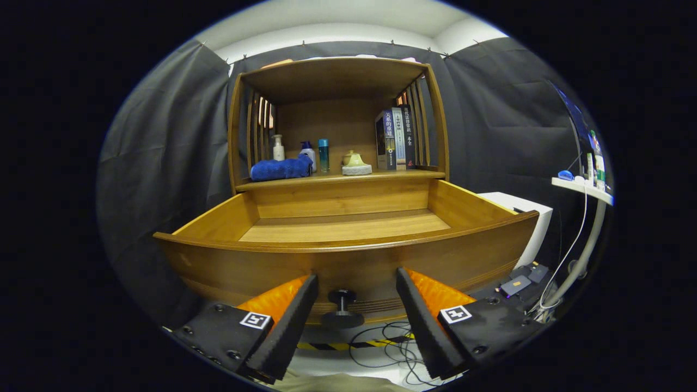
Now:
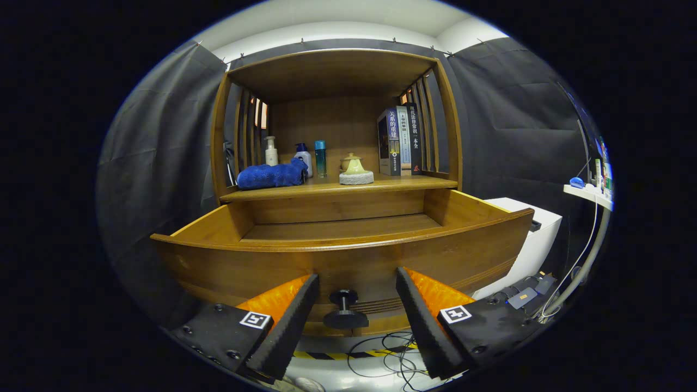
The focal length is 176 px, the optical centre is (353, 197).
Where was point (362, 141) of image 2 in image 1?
[362, 140]
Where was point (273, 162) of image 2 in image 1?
[280, 158]
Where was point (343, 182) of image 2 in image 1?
[346, 173]
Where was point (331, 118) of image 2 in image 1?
[333, 118]
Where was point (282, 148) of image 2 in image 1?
[288, 145]
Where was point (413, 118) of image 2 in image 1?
[406, 119]
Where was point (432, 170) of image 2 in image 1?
[423, 164]
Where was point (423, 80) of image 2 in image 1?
[416, 84]
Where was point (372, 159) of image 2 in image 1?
[370, 156]
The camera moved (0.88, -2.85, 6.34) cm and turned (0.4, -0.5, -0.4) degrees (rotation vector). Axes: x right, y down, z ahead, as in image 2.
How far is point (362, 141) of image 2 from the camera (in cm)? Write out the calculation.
Same point in image 1: (362, 140)
Lens distortion: too large to triangulate
Depth by eye ≈ 67.1 cm
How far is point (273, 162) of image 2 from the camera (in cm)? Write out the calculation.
Same point in image 1: (280, 158)
Lens distortion: too large to triangulate
Depth by eye ≈ 58.2 cm
